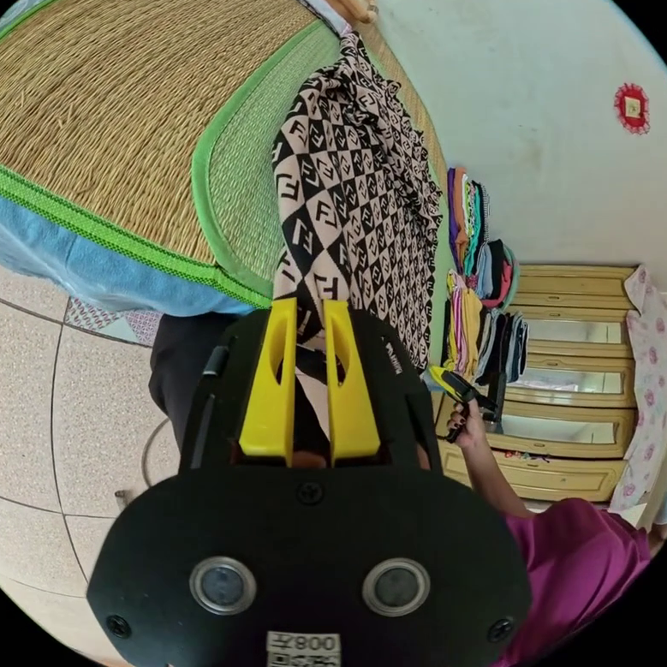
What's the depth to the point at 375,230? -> 15.1 in
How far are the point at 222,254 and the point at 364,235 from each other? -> 9.4 in
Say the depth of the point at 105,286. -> 5.5 in
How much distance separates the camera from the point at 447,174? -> 42.0 in
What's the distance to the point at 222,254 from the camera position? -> 7.0 in
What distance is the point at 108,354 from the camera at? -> 20.2 in
